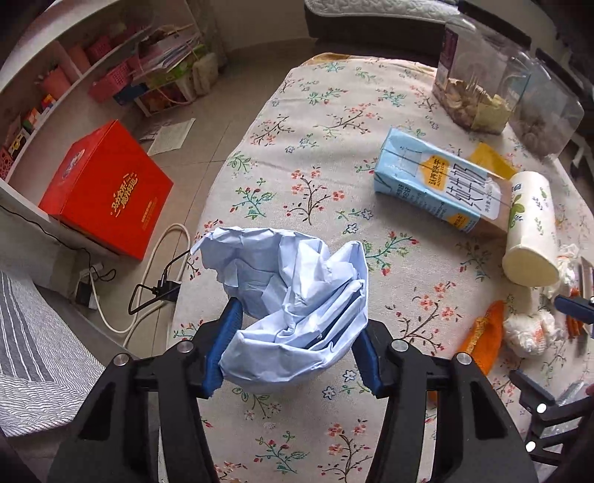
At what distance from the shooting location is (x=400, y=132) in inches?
6.04

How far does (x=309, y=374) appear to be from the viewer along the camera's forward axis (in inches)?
2.81

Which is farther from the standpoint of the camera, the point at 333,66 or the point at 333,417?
the point at 333,66

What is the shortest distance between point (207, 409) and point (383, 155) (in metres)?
0.24

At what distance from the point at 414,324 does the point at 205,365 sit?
0.14 meters

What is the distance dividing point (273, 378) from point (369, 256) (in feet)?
0.39

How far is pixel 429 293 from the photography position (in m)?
0.14

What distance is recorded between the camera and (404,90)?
0.22 m

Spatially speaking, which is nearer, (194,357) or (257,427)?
(194,357)

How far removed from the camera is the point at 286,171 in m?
0.21

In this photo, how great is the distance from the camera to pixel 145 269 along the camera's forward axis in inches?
20.09

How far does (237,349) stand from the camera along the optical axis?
71 millimetres

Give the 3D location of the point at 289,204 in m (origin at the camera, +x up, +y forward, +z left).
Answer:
(0.035, 0.191, 0.003)

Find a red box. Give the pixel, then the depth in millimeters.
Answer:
(108, 190), 382 millimeters

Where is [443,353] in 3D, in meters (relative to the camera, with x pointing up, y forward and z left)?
(-0.077, 0.125, -0.109)

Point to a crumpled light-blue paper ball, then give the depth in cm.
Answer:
[293, 297], 8.2 cm

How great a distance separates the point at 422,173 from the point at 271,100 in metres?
0.22

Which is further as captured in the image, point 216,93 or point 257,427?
point 216,93

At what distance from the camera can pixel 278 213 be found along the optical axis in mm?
189
